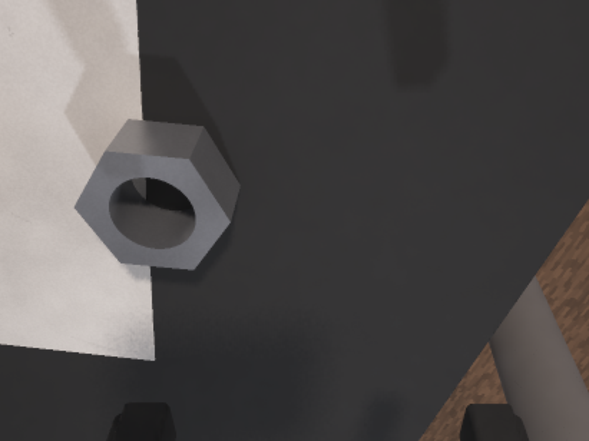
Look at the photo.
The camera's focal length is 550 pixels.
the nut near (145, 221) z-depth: 17 cm.
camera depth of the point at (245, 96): 16 cm.
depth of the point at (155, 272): 20 cm.
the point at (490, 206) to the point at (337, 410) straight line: 12 cm.
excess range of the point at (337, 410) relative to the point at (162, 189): 6 cm.
